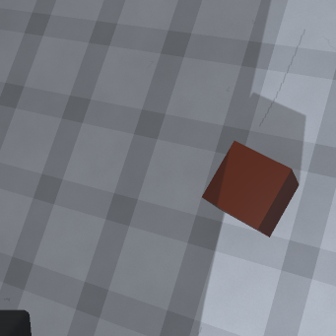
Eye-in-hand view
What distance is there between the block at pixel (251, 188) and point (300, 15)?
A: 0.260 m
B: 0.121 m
B: 0.121 m
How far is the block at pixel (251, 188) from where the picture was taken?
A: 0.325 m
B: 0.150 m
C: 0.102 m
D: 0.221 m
D: 0.221 m
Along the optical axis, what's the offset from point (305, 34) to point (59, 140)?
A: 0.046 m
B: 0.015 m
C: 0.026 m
A: 0.046 m
